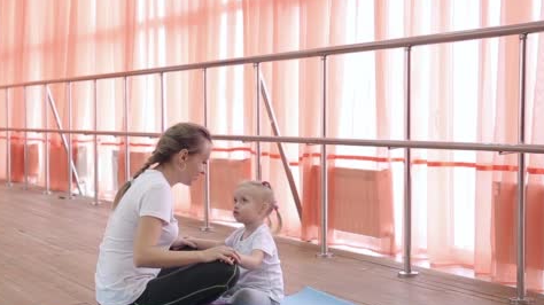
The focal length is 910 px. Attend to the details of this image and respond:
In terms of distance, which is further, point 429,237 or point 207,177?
point 207,177

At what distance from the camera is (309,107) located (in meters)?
4.41

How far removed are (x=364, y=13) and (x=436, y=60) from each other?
560 mm

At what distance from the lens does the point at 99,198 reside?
6.32 metres

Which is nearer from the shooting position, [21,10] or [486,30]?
[486,30]

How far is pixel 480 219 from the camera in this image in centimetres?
343

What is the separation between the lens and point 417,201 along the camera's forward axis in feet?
12.7

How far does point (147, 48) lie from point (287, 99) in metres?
1.96

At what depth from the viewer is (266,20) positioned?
191 inches

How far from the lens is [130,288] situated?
2406mm

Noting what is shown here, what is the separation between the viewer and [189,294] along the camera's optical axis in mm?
2403

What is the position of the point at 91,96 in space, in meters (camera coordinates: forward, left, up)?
(7.11, 1.42, 0.44)

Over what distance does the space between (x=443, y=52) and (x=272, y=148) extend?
4.37ft

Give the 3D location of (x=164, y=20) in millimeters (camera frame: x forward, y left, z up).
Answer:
(6057, 716, 885)

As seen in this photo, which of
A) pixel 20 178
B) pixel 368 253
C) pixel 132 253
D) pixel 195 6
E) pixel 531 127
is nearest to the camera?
pixel 132 253

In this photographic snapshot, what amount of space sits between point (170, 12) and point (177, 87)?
1.73ft

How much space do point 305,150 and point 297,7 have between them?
2.52 feet

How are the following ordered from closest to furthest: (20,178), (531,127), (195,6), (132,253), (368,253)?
(132,253), (531,127), (368,253), (195,6), (20,178)

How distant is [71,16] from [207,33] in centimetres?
236

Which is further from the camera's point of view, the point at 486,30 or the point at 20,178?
the point at 20,178

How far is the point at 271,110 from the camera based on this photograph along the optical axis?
13.3 ft

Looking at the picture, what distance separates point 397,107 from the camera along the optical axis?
3976 millimetres

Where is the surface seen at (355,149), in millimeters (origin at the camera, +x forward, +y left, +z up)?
(4144, -378, 13)
